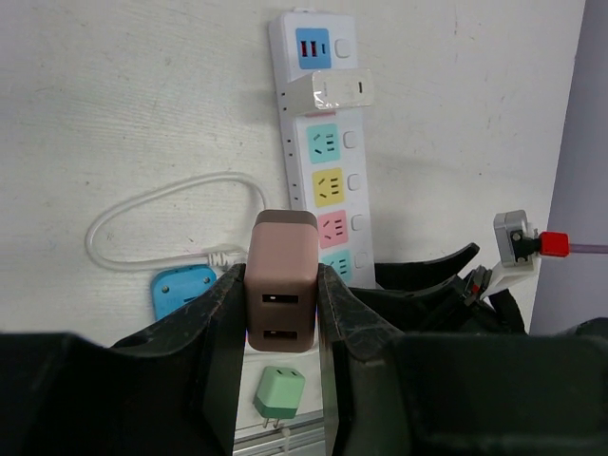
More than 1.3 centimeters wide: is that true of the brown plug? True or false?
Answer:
True
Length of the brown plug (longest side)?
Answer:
5.6 centimeters
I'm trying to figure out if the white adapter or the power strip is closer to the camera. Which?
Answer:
The white adapter
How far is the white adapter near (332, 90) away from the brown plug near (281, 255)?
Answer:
19.2 centimeters
